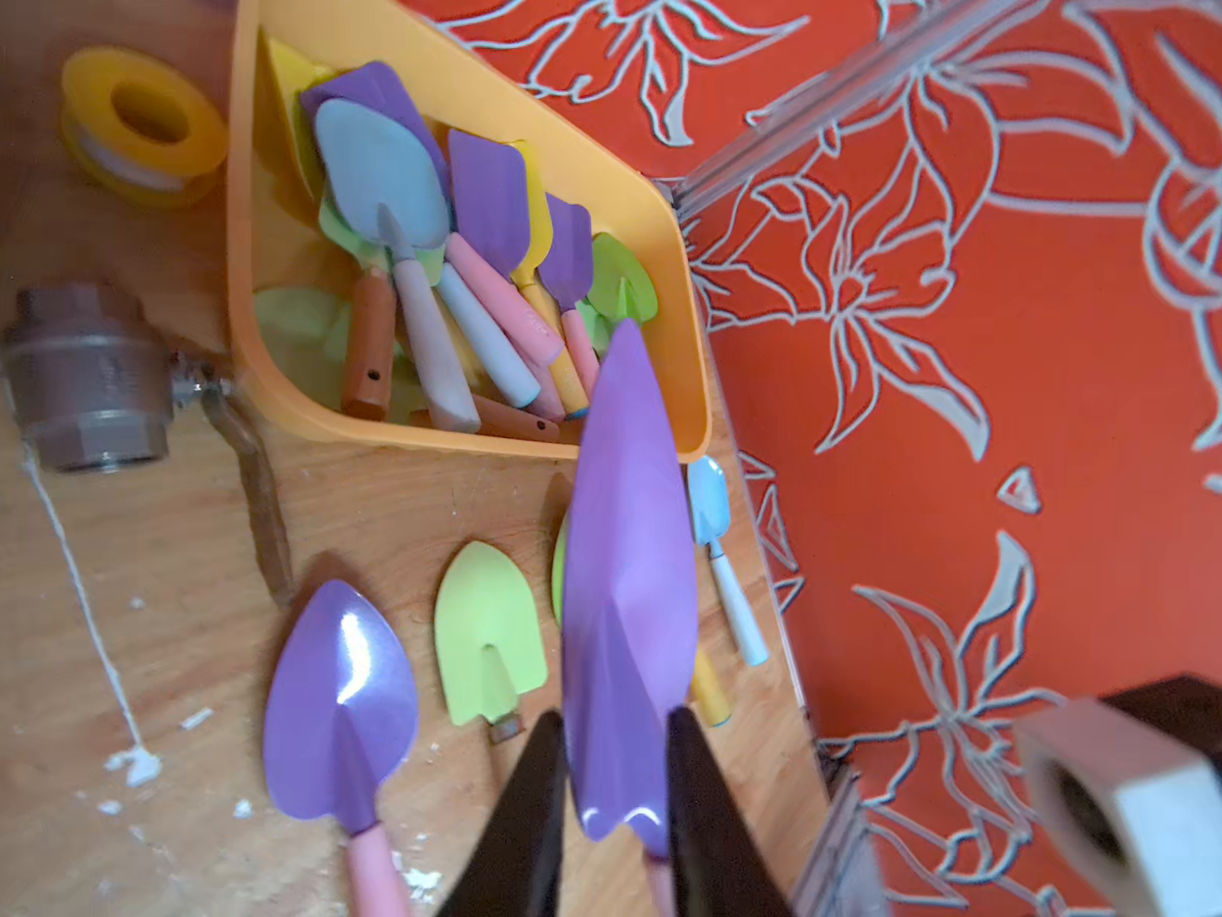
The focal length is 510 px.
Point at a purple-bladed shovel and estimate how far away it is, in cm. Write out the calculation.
Pixel: (340, 730)
Opposite edges: (264, 743), (407, 752)
Size in the image = sqrt((407 - 264)^2 + (752 - 743)^2) = 143 px
True size: about 6.9 cm
Depth = focal length * true size / size in the image = 510 * 6.9 / 143 = 24.6 cm
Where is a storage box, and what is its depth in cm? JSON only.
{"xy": [345, 33], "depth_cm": 29.0}
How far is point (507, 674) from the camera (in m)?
0.332
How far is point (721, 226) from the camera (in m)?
0.698
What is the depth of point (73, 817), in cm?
19.1
